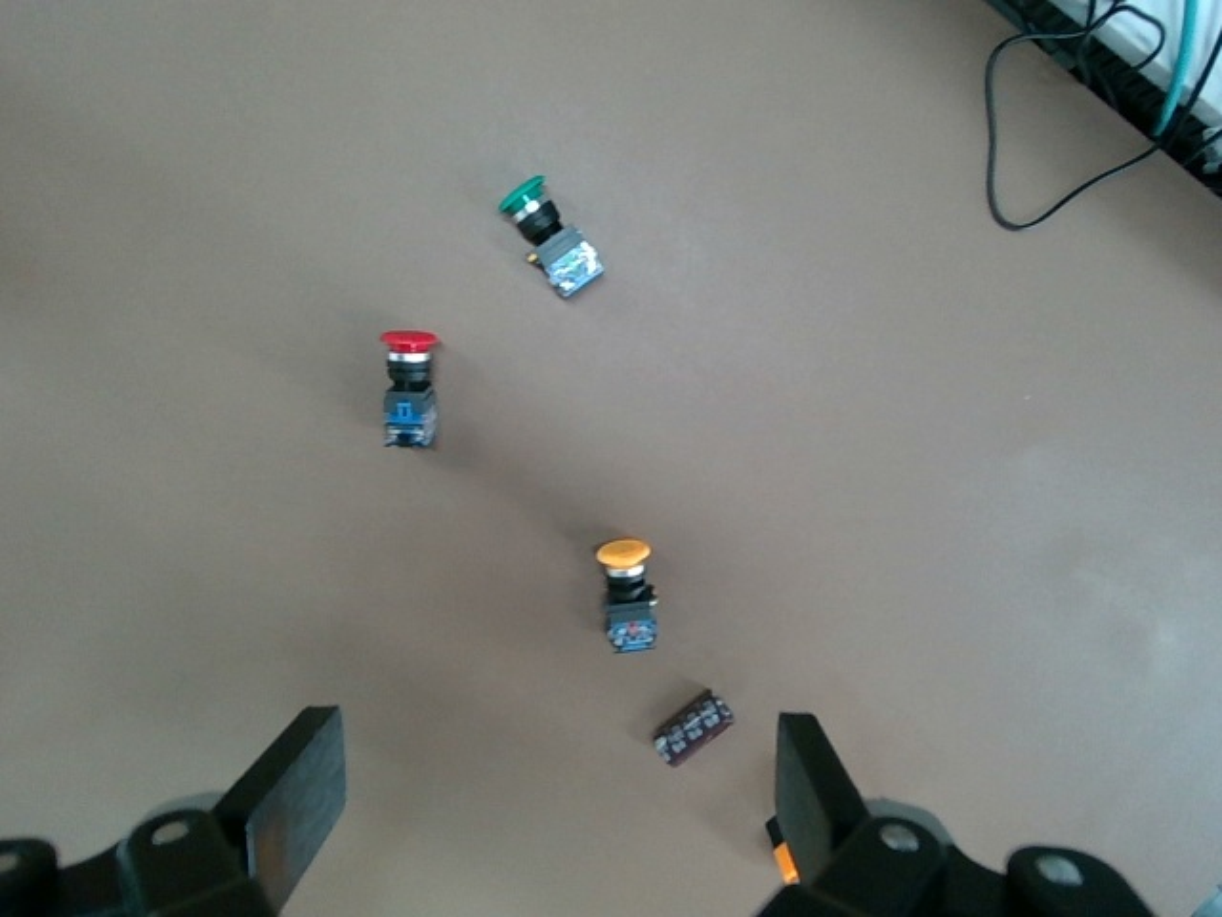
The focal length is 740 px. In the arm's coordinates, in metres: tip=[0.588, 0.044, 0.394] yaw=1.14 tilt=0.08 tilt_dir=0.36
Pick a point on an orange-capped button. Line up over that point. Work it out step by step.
Orange-capped button: at (629, 595)
Spot straight below the gripper: (566, 451)
Gap right in the image ≈ 0.044 m
Gap up in the image ≈ -0.106 m
Image right, in the arm's axes = (cos(yaw), sin(yaw)) = (cos(1.14), sin(1.14)) = (0.418, 0.909)
Image up, in the arm's axes = (-sin(yaw), cos(yaw)) = (-0.909, 0.418)
Move = gap right × image right + gap up × image up = 0.044 × (0.418, 0.909) + (-0.106) × (-0.909, 0.418) = (0.115, -0.004) m
Goal = tip + move = (0.588, 0.044) + (0.115, -0.004) = (0.703, 0.040) m
Distance to move = √(0.115² + (-0.004)²) = 0.115 m
Lined up already (within 0.02 m)? 0.115 ≥ 0.02, so no
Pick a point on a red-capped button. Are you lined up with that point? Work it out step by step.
Red-capped button: at (405, 388)
Spot straight below the gripper: (566, 451)
Gap right in the image ≈ -0.109 m
Gap up in the image ≈ 0.051 m
Image right, in the arm's axes = (cos(yaw), sin(yaw)) = (cos(1.14), sin(1.14)) = (0.418, 0.909)
Image up, in the arm's axes = (-sin(yaw), cos(yaw)) = (-0.909, 0.418)
Move = gap right × image right + gap up × image up = -0.109 × (0.418, 0.909) + 0.051 × (-0.909, 0.418) = (-0.092, -0.078) m
Goal = tip + move = (0.588, 0.044) + (-0.092, -0.078) = (0.496, -0.034) m
Distance to move = √((-0.092)² + (-0.078)²) = 0.121 m
Lined up (within 0.02 m)? 0.121 ≥ 0.02, so no
